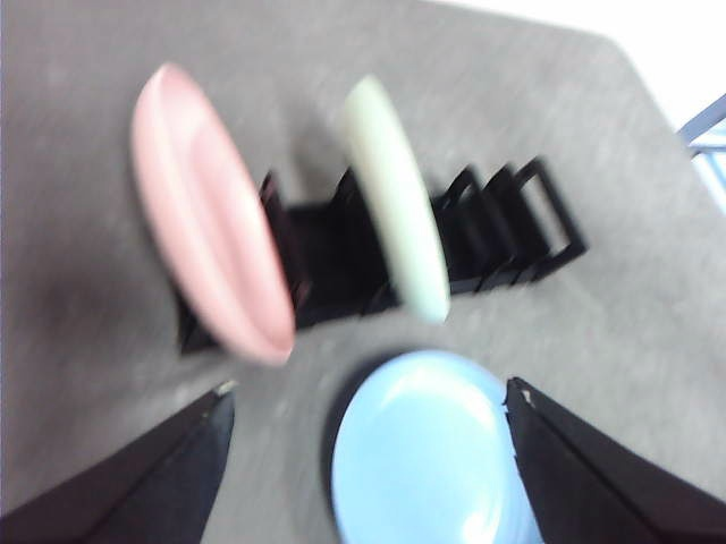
**Question:** Who's farther from the camera here, the spot at [534, 262] or the spot at [655, 506]? Answer in a sentence.
**Answer:** Of the spot at [534, 262] and the spot at [655, 506], the one sitting further away is the spot at [534, 262].

**Question:** Which of the spot at [243, 31] and the spot at [145, 415] is at the front, depth-wise? Answer in a sentence.
**Answer:** Between the spot at [145, 415] and the spot at [243, 31], the nearer to the camera turns out to be the spot at [145, 415].

**Question:** What is the depth value of the spot at [281, 79] (m)? Answer in a sentence.
**Answer:** The distance between the lens and the spot at [281, 79] is 0.568 m.

**Question:** Tell me the distance from the viewpoint to the spot at [549, 90]. (in m) Answer in a sentence.
**Answer:** The camera is separated from the spot at [549, 90] by 0.802 m.

